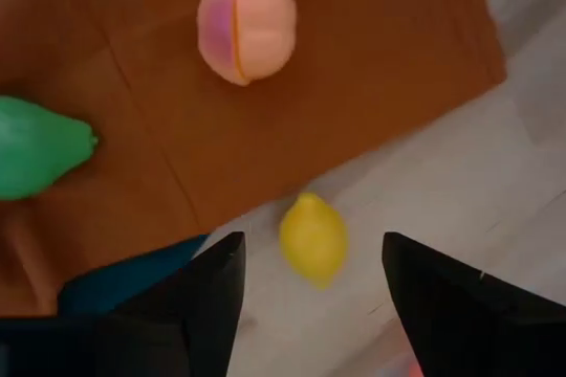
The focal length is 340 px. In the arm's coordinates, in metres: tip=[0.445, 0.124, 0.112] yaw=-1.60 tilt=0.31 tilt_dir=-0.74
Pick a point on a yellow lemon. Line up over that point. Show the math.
Yellow lemon: at (311, 234)
Where the gripper would land: (265, 202)
Error right in the image ≈ 0.021 m
Error up in the image ≈ -0.014 m
Image right, in the arm's axes = (cos(yaw), sin(yaw)) = (cos(-1.60), sin(-1.60)) = (-0.029, -1.000)
Image up, in the arm's axes = (-sin(yaw), cos(yaw)) = (1.000, -0.029)
Move = error right · image right + error up · image up = 0.021 · (-0.029, -1.000) + (-0.014) · (1.000, -0.029) = (-0.015, -0.021) m
Goal = tip + move = (0.445, 0.124) + (-0.015, -0.021) = (0.430, 0.103) m
Distance to move = √((-0.015)² + (-0.021)²) = 0.026 m
Lined up before the move (within 0.02 m)? 0.026 ≥ 0.02, so no
